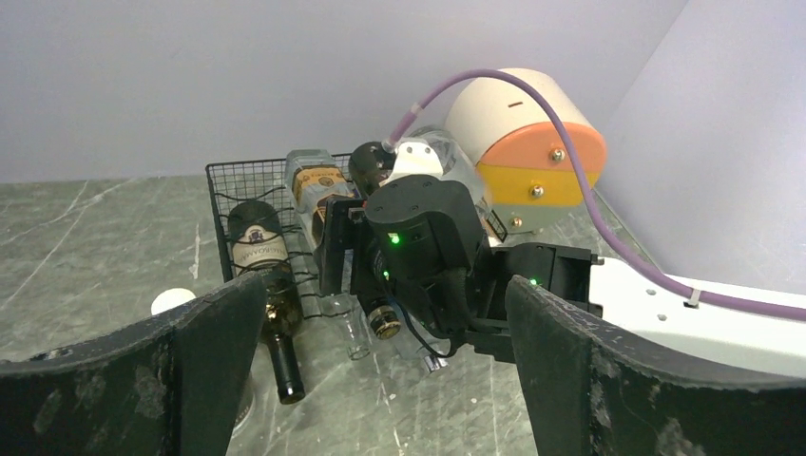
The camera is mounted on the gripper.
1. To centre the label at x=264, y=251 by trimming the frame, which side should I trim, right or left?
right
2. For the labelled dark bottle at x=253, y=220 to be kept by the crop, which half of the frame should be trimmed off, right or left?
right
